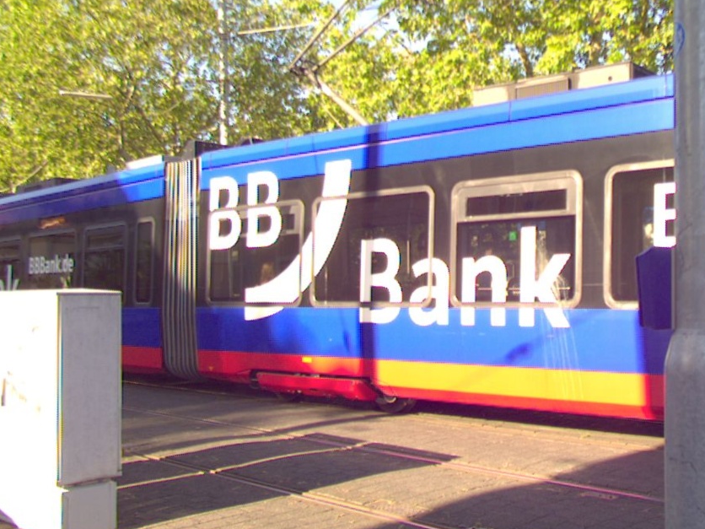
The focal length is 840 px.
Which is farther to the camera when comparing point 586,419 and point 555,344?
point 586,419

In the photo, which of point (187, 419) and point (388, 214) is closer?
point (187, 419)

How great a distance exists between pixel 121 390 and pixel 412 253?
182 inches

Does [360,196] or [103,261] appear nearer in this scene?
[360,196]

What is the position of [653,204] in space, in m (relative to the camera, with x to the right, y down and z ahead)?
(2.65, -0.52, 7.13)

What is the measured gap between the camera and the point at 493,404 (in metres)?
8.39

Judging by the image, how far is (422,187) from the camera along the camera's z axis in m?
9.02

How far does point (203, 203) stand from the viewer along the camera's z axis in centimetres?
1188

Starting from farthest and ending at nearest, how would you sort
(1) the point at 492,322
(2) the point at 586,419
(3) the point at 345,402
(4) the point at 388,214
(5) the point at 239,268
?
1. (4) the point at 388,214
2. (5) the point at 239,268
3. (3) the point at 345,402
4. (2) the point at 586,419
5. (1) the point at 492,322

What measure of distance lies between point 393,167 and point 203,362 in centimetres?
418

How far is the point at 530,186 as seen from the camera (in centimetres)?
810

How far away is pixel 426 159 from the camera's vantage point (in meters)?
9.00

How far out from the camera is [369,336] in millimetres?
9415

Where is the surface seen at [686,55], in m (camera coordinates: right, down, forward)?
(0.73, -0.45, 1.77)

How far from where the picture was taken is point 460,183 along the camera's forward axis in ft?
28.4

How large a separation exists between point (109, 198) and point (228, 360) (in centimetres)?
401

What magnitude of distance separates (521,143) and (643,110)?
1.30m

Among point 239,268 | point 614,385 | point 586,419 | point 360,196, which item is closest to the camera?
point 614,385

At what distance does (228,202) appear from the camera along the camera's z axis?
1124cm

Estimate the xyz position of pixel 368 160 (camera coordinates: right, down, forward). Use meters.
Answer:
(0.21, -1.14, 9.56)

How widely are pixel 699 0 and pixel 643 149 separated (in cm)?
572

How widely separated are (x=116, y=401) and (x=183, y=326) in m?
7.06

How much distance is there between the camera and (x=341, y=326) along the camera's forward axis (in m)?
9.75
